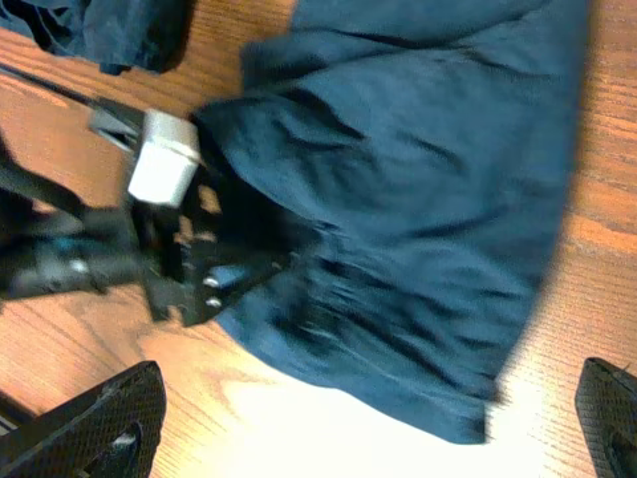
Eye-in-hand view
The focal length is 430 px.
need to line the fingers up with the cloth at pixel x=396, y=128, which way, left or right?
Looks like right.
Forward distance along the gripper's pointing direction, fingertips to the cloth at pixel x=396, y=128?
It's 9.7 inches.
